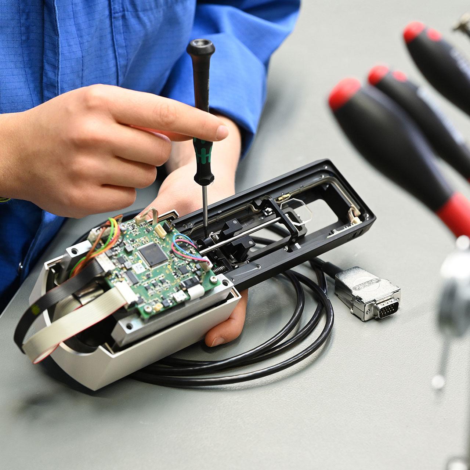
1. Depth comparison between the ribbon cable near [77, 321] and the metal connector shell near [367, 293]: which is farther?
The metal connector shell
